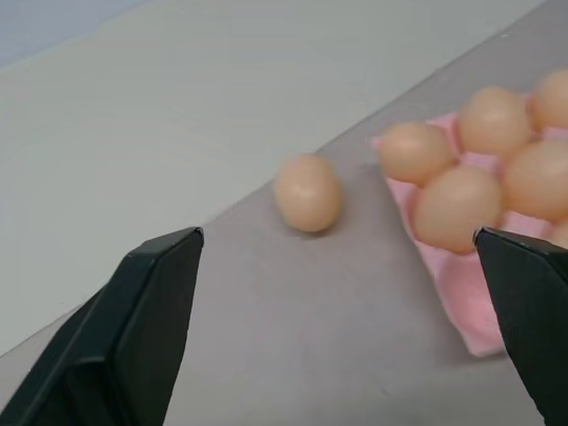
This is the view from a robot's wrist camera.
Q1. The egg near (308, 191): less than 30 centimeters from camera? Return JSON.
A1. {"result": true}

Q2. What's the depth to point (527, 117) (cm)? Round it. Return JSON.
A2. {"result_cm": 22}

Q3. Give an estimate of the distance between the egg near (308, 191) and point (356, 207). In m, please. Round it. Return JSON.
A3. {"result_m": 0.04}

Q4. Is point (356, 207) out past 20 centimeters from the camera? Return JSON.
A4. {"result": true}

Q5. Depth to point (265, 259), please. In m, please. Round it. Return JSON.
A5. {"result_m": 0.24}

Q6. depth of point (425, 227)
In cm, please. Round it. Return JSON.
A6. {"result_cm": 20}

